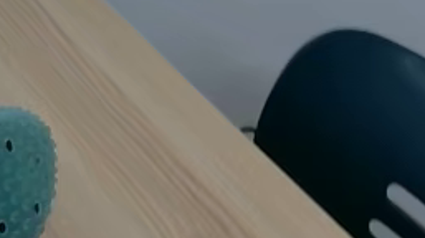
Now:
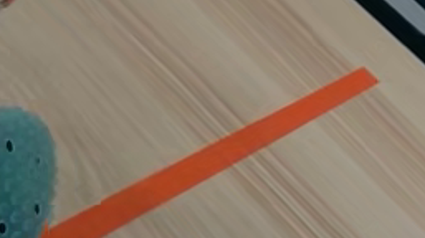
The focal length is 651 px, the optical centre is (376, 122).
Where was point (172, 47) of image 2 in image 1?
out of view
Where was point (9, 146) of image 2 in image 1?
on the gripper
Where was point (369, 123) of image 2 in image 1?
out of view
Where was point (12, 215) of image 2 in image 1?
on the gripper
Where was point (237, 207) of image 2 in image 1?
out of view
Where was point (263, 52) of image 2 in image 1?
out of view
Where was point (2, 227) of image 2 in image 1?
on the gripper
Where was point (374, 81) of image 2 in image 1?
out of view
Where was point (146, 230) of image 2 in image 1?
out of view
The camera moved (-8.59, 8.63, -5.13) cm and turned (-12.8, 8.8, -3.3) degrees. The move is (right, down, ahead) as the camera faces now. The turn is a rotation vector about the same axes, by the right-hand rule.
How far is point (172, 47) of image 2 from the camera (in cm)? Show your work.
Match in image 1: out of view, so can't triangulate
Depth ~ 46.5 cm
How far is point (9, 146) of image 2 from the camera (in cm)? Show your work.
Match in image 1: it moves with the camera, so can't triangulate
Depth ~ 9.8 cm
